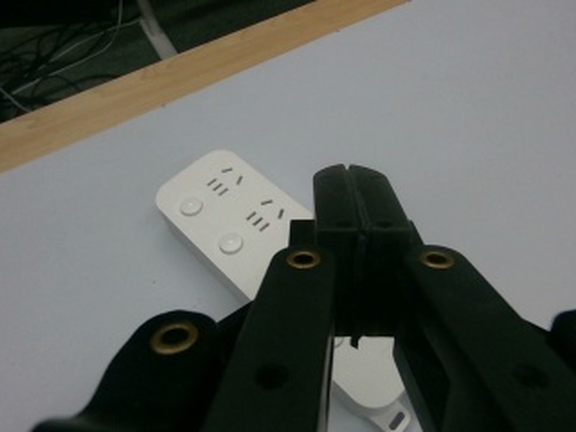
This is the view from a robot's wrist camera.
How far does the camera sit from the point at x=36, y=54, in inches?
72.2 inches

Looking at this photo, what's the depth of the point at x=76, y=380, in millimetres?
243 millimetres

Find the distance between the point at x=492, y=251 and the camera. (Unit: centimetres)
26.0 centimetres

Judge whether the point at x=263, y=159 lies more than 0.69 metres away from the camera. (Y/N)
N

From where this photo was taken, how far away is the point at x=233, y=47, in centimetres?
45.2 centimetres

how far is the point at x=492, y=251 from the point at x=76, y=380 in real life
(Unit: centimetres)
27.9 centimetres

